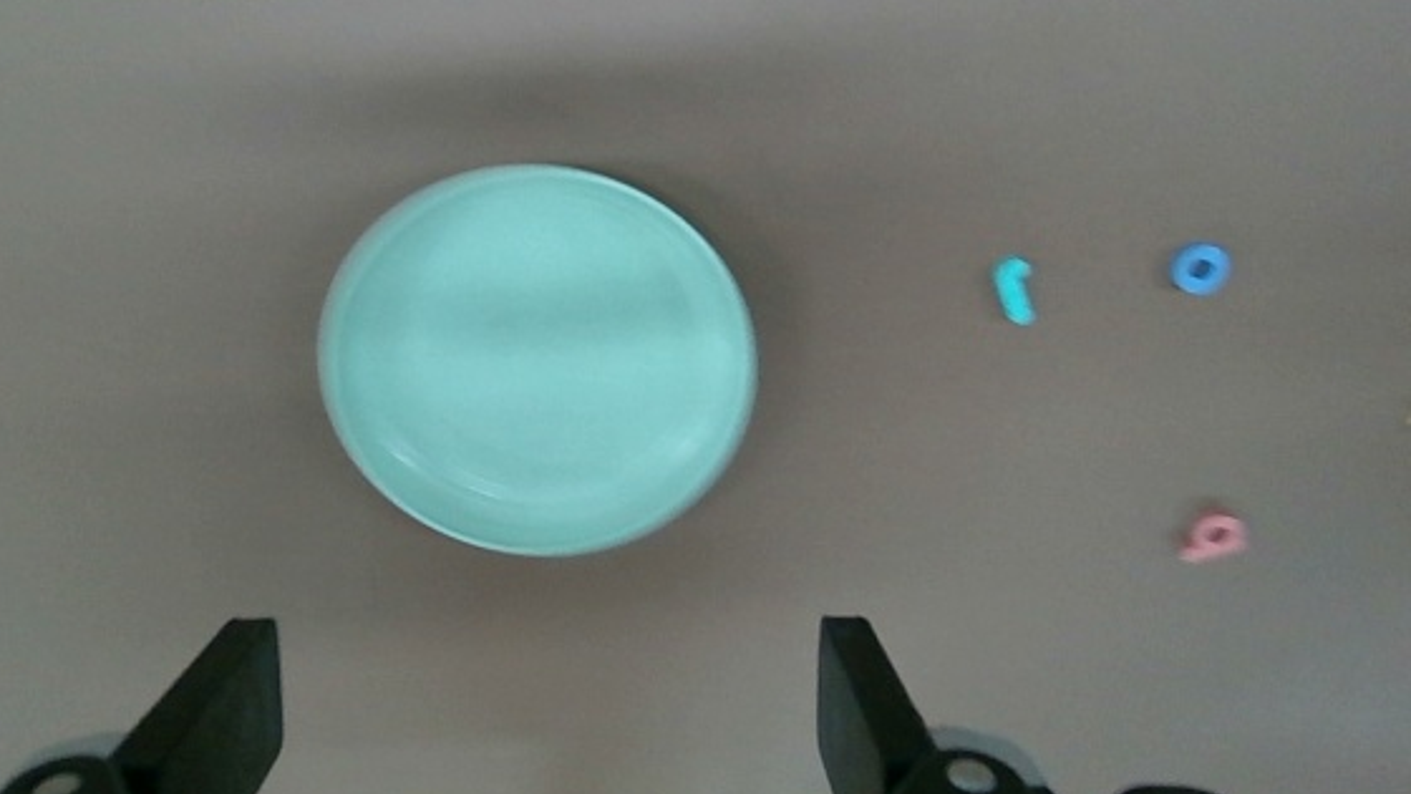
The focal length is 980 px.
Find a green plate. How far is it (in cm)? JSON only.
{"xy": [540, 346], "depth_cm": 47.5}
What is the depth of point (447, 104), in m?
0.439
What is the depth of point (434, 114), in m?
0.441
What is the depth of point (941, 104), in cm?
44.5
